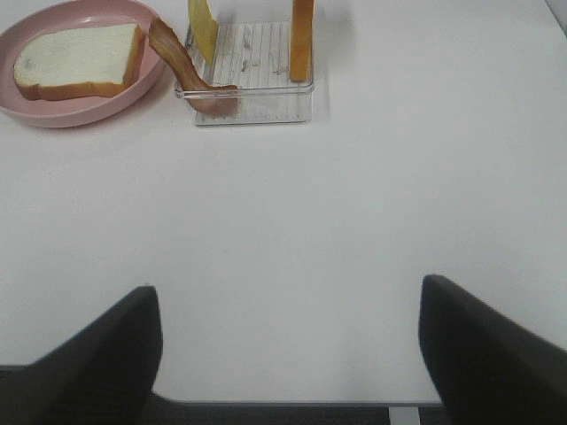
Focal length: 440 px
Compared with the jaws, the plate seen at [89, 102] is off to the left.
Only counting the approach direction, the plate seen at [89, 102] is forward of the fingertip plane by 37.7cm.
